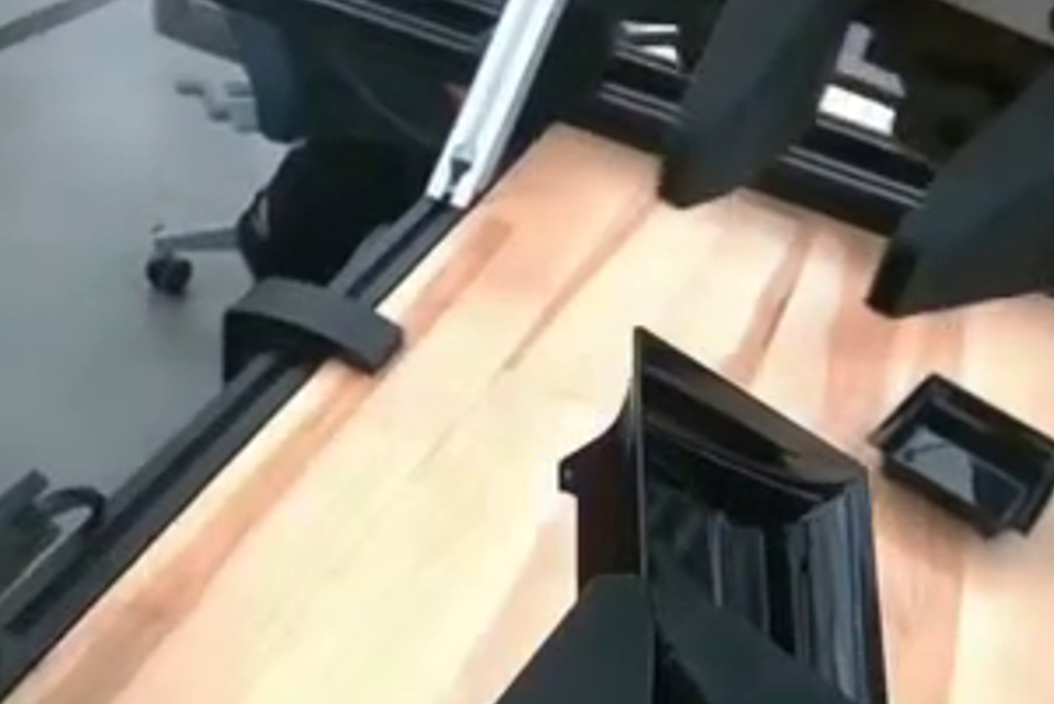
(1) Quick check: width of the black square mini plate at (975,460) in centimeters?
Solution: Maybe 6.3cm.
(2) How far away from the viewer does the black square mini plate at (975,460) sit in centimeters?
Solution: I'd estimate 42.3cm.
